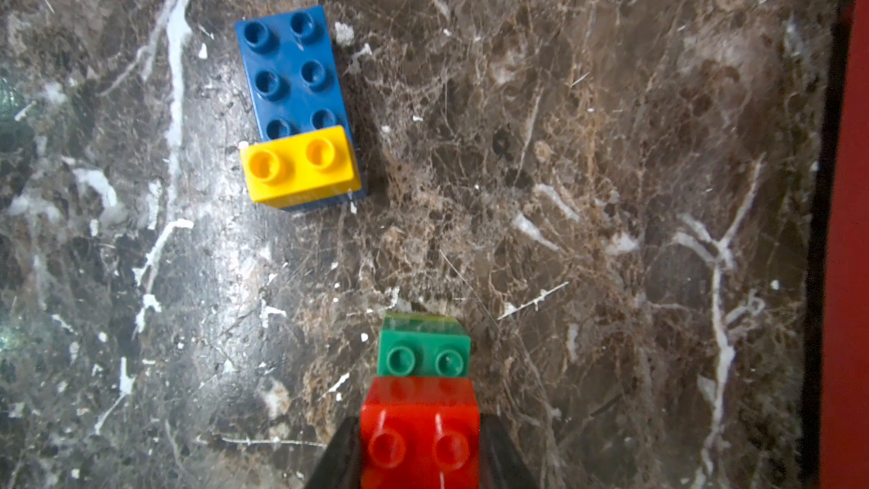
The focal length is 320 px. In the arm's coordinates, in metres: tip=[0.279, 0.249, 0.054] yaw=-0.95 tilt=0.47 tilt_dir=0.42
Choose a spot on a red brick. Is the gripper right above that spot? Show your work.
Red brick: at (419, 466)
Going straight down, the gripper lands at: (423, 433)
Offset right in the image ≈ -0.002 m
Offset up in the image ≈ -0.001 m
Image right, in the arm's axes = (cos(yaw), sin(yaw)) = (cos(-0.95), sin(-0.95)) = (0.582, -0.813)
Image up, in the arm's axes = (-sin(yaw), cos(yaw)) = (0.813, 0.582)
Move = offset right × image right + offset up × image up = -0.002 × (0.582, -0.813) + (-0.001) × (0.813, 0.582) = (-0.002, 0.001) m
New position = tip + move = (0.279, 0.249) + (-0.002, 0.001) = (0.277, 0.250) m
Distance to move = √((-0.002)² + 0.001²) = 0.002 m
Lined up (within 0.02 m)? 0.002 < 0.02, so yes
